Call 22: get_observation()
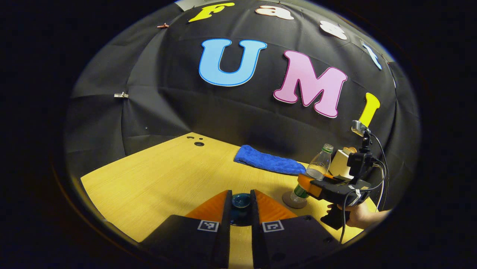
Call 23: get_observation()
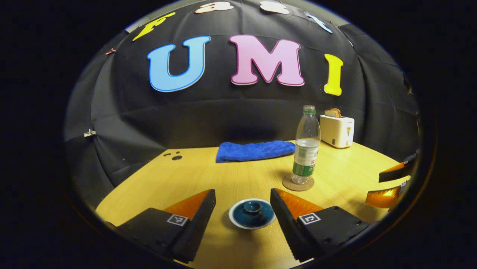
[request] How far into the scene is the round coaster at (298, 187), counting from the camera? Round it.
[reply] 25 cm.
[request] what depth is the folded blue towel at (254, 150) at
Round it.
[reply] 52 cm.
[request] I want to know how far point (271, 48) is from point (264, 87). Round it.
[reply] 23 cm.
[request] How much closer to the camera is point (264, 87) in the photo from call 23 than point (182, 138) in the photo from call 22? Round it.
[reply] 15 cm.
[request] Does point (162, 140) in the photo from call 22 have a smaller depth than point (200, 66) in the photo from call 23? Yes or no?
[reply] No.
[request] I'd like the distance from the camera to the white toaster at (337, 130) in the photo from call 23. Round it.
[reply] 42 cm.
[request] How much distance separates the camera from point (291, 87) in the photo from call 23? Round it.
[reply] 49 cm.
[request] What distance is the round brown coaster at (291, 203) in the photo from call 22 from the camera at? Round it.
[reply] 28 cm.
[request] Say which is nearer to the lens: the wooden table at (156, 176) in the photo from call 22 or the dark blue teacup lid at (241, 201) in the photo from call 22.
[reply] The dark blue teacup lid.
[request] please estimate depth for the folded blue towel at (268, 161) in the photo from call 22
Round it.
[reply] 55 cm.
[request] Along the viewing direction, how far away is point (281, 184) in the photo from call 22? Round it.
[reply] 39 cm.
